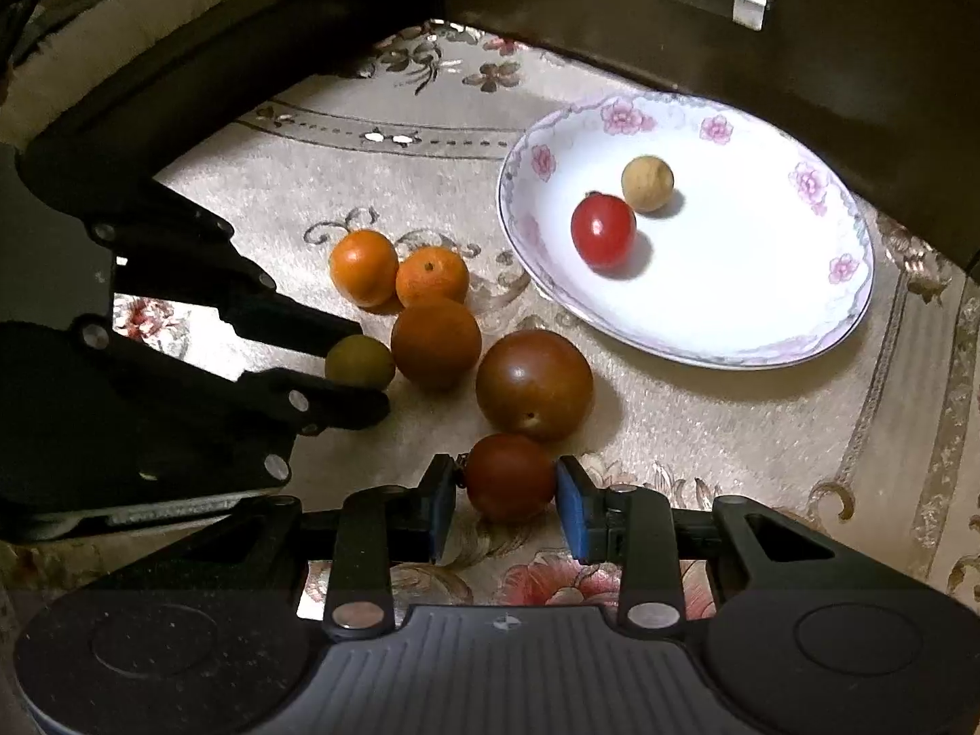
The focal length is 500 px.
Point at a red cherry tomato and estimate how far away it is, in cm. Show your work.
Location: (602, 231)
Edges: (570, 223), (633, 242)
Size in the image = sqrt((633 - 570)**2 + (242 - 223)**2) = 66 px
Real size ~ 2.8 cm
Depth = focal length * real size / size in the image = 500 * 2.8 / 66 = 21.2 cm
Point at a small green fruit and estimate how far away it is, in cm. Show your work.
Location: (359, 362)
Edges: (326, 356), (395, 365)
Size in the image = sqrt((395 - 326)**2 + (365 - 356)**2) = 70 px
Real size ~ 2.5 cm
Depth = focal length * real size / size in the image = 500 * 2.5 / 70 = 17.9 cm
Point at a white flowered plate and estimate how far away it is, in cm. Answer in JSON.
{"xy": [778, 303], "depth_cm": 20.2}
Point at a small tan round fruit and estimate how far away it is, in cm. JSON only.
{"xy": [647, 184], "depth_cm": 22.1}
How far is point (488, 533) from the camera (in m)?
0.166
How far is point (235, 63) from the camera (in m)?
0.295
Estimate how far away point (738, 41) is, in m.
0.235
